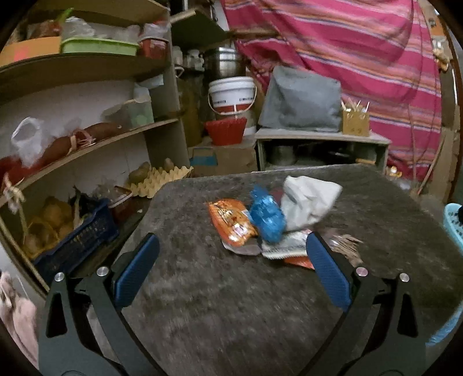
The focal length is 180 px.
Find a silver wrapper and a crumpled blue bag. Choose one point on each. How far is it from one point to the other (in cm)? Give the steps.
Silver wrapper: pixel (286, 249), depth ≈ 22.6 cm
Crumpled blue bag: pixel (268, 218), depth ≈ 22.4 cm
Offset in the image plane ≈ 5.3 cm
Depth offset = 22.6 - 22.4 = 0.2 cm
Straight-line distance = sqrt(offset in the image plane^2 + depth offset^2) = sqrt(5.3^2 + 0.2^2) = 5.3 cm
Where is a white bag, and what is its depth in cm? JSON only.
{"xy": [307, 200], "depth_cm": 23.7}
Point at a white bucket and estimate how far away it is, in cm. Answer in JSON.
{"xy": [231, 95], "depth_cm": 97.4}
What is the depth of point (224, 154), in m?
0.858
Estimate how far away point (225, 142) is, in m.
0.904
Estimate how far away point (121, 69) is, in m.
0.532
